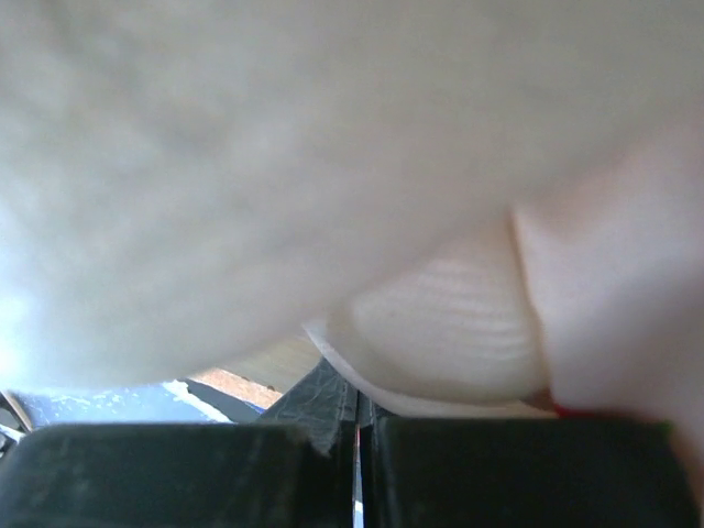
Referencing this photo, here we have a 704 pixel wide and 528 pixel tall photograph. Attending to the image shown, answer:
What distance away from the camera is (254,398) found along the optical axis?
0.497 feet

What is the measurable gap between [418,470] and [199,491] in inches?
0.59

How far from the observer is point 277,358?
0.465 feet

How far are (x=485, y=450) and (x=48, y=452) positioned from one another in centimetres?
3.0

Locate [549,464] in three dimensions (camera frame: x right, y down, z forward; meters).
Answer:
(0.014, 0.014, 0.032)

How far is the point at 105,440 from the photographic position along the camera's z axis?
0.112 ft

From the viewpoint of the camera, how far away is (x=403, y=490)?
1.33 inches

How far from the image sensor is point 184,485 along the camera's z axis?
0.104 ft

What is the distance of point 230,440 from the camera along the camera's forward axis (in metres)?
0.034

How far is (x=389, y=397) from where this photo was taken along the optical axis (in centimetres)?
8.6

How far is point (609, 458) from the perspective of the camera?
32 millimetres

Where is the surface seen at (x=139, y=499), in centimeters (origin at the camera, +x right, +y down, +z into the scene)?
(-1.4, 1.5, 3.1)

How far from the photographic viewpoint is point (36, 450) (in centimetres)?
3.4

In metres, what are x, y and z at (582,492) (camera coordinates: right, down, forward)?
(0.015, 0.015, 0.030)
